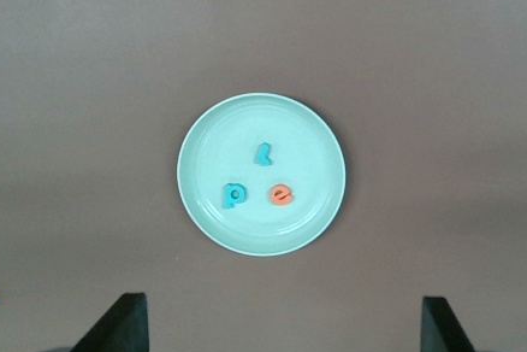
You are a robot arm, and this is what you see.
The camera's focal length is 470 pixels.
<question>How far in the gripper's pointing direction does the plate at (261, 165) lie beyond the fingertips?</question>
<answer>around 15.9 inches</answer>
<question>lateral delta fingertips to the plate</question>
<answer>2.2 inches to the left</answer>
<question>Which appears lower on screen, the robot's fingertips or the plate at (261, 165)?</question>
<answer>the robot's fingertips</answer>
